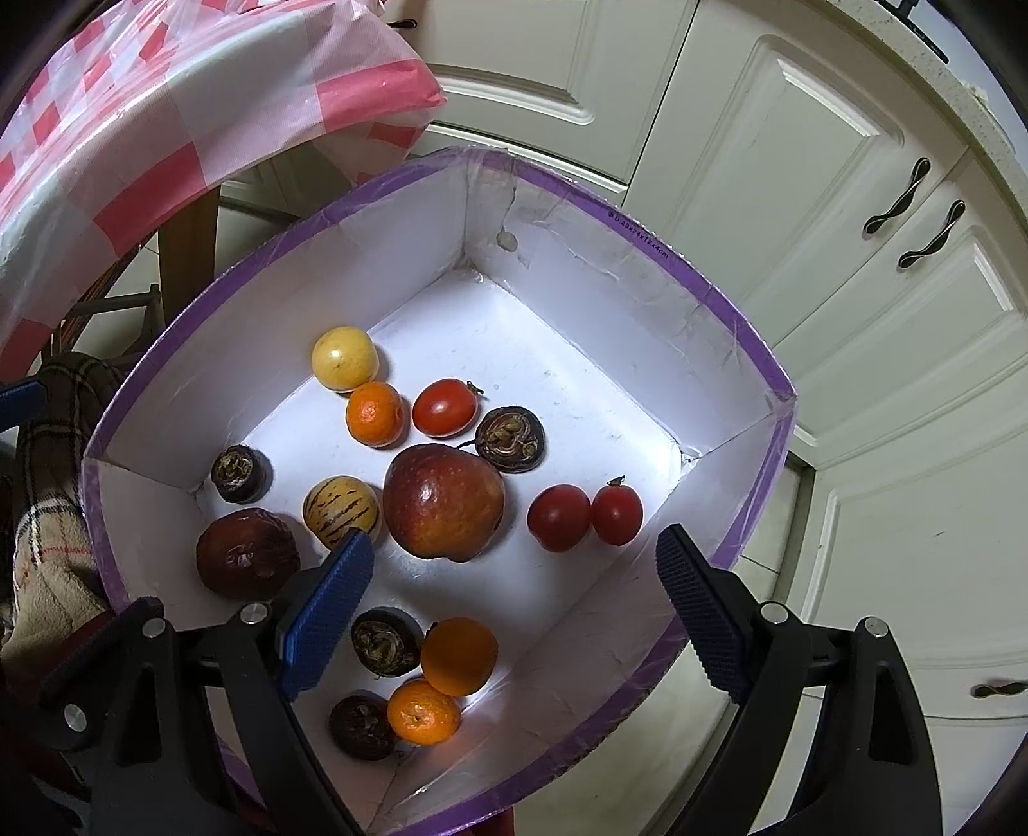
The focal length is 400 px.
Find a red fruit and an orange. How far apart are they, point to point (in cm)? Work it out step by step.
Red fruit: pixel (558, 515), depth ≈ 21.6 cm
Orange: pixel (423, 715), depth ≈ 16.9 cm
Difference across the image ≈ 13.1 cm
Depth difference = 21.6 - 16.9 = 4.7 cm
Straight-line distance = √(difference across the image² + depth difference²) = √(13.1² + 4.7²) = 13.9 cm
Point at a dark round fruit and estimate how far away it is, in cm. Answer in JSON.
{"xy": [358, 726], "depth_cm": 16.6}
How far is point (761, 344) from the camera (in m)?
0.168
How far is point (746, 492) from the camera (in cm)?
15.6
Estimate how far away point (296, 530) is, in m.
0.225
